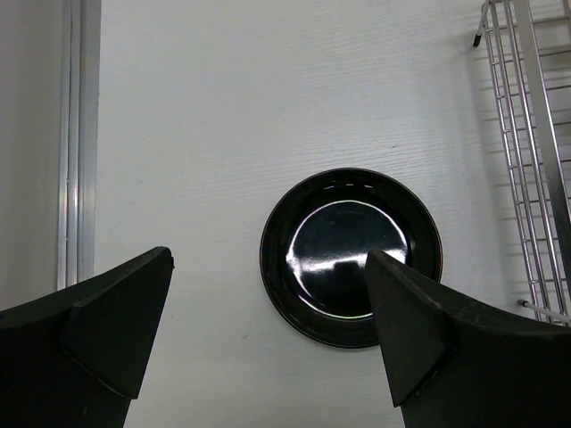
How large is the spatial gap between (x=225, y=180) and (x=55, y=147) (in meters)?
0.242

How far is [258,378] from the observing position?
1.006 ft

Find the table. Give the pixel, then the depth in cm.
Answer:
(223, 107), 35.5 cm

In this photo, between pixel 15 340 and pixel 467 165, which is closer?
pixel 15 340

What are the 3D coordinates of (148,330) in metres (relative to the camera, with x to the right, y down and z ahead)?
(-0.047, 0.041, 0.126)

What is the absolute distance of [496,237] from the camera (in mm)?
291

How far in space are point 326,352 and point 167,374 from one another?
149mm

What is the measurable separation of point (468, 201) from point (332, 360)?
180 mm

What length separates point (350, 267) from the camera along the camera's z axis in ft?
0.993

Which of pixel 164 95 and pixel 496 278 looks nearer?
pixel 496 278

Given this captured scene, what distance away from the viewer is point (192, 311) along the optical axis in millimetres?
327

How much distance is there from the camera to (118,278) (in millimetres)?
106

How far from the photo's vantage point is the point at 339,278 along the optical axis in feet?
0.993

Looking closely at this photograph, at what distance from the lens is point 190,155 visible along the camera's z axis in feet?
1.159

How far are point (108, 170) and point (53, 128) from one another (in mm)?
130

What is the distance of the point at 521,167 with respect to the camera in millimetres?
270

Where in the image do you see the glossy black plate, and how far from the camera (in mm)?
[349, 253], 305 mm

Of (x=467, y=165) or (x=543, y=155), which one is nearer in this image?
(x=543, y=155)

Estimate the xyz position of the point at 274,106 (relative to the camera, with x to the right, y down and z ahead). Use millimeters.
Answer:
(-4, -109, 345)
